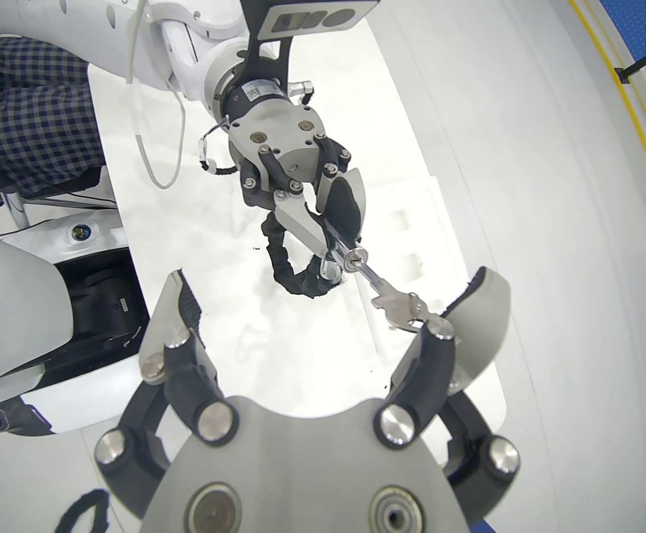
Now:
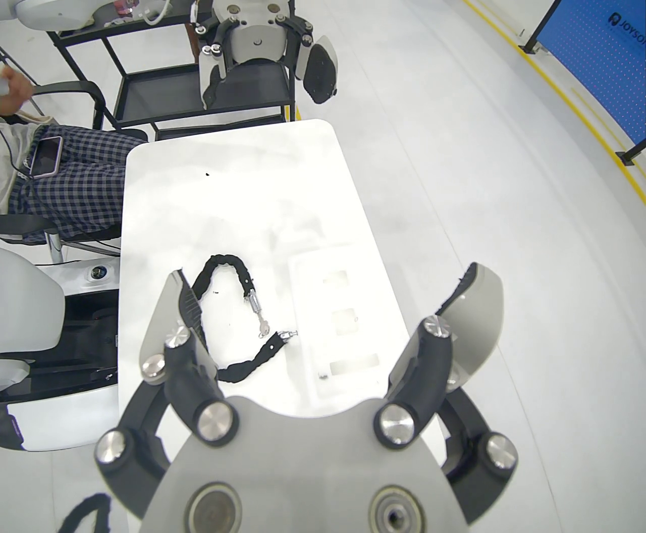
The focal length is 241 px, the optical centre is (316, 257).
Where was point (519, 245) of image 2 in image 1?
[522, 169]
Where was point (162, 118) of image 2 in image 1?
hidden
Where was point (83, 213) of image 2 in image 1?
[44, 159]
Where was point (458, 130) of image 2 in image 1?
[468, 32]
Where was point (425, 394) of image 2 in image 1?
on the gripper
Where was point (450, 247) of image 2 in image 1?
[459, 172]
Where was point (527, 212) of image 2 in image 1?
[532, 132]
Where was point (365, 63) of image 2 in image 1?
out of view
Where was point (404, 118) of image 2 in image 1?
[409, 12]
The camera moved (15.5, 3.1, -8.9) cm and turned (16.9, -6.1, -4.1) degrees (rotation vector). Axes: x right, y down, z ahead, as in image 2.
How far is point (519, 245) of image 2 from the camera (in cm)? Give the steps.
Match in image 1: (522, 169)
Lens distortion: too large to triangulate
Estimated depth ≈ 130.0 cm
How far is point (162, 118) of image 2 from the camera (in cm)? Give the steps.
Match in image 1: hidden, so can't triangulate
Estimated depth ≈ 96.9 cm
